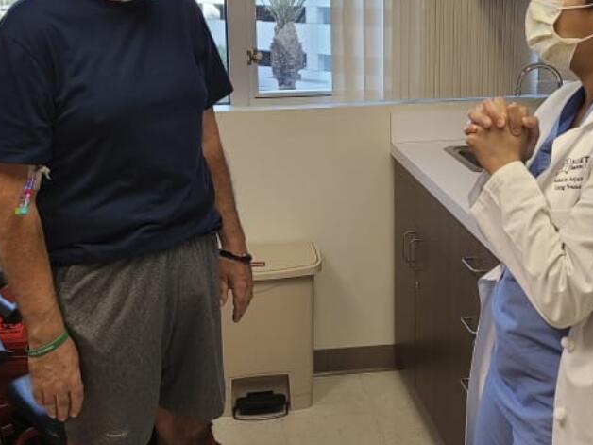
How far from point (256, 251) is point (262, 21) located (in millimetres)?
791

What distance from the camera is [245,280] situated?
197 cm

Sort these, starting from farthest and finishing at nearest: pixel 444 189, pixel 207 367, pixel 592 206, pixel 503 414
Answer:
pixel 444 189 > pixel 207 367 > pixel 503 414 > pixel 592 206

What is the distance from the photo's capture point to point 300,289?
275 cm

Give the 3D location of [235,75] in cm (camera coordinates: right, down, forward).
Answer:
(-21, -51, 295)

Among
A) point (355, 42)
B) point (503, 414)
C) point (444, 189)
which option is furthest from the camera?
point (355, 42)

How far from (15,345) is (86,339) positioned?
714 mm

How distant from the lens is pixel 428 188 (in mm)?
2432

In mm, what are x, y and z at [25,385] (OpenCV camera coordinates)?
(-607, 364, 2000)

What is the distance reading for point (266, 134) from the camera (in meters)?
2.85

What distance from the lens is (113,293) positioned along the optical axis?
166cm

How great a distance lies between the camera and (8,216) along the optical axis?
1532 millimetres

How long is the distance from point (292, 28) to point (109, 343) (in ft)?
5.14

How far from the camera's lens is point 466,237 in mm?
2142

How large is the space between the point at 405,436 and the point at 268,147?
3.38 ft

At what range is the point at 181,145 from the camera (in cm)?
167

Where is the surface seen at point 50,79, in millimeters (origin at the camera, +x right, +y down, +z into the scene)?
(-429, -251, 1517)

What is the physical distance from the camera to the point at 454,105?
9.46 feet

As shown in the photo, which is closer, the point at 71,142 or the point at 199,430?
the point at 71,142

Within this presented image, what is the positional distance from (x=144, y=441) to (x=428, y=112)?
5.15 ft

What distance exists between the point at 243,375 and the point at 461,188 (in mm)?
1003

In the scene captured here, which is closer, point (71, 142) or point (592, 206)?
point (592, 206)
